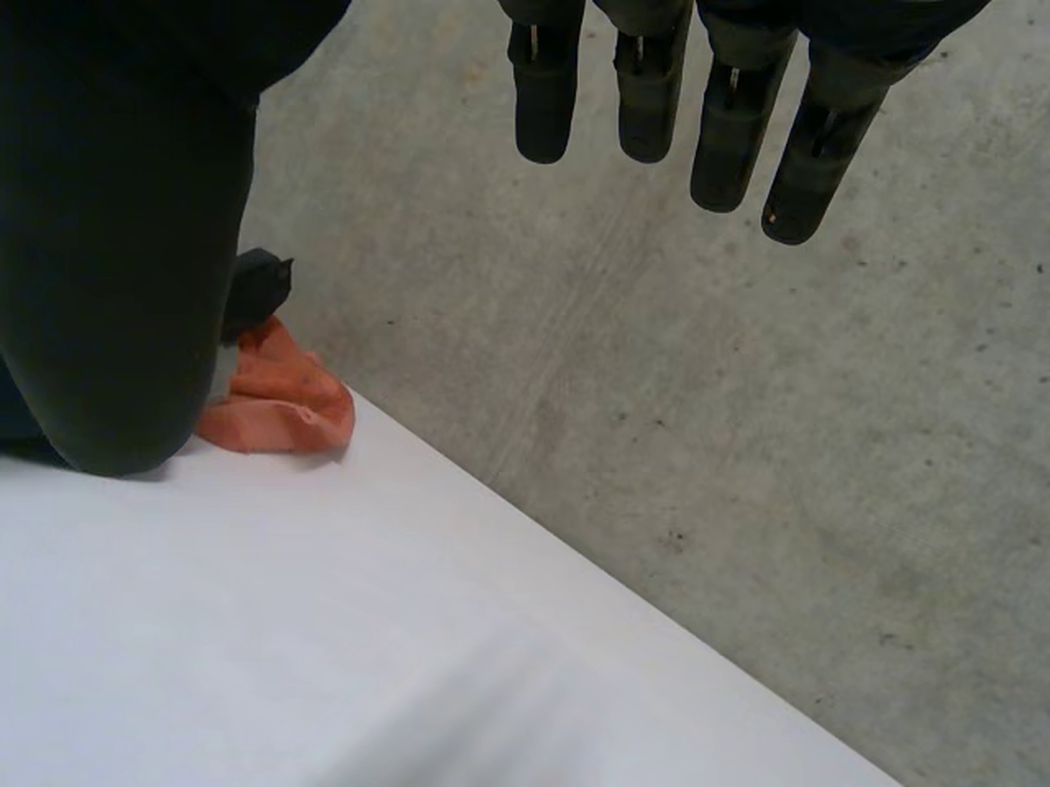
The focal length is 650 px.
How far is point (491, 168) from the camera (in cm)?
73.9
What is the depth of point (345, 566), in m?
0.468
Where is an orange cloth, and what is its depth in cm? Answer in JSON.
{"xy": [279, 407], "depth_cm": 54.7}
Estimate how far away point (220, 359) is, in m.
0.622
